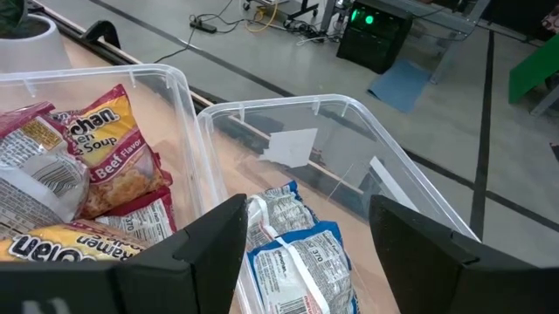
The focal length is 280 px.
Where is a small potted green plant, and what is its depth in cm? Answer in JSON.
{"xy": [31, 46], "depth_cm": 42.8}
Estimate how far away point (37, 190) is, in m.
0.197
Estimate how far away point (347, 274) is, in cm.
27.6
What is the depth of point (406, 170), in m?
0.259
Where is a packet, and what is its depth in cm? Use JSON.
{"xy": [44, 174], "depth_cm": 20.0}
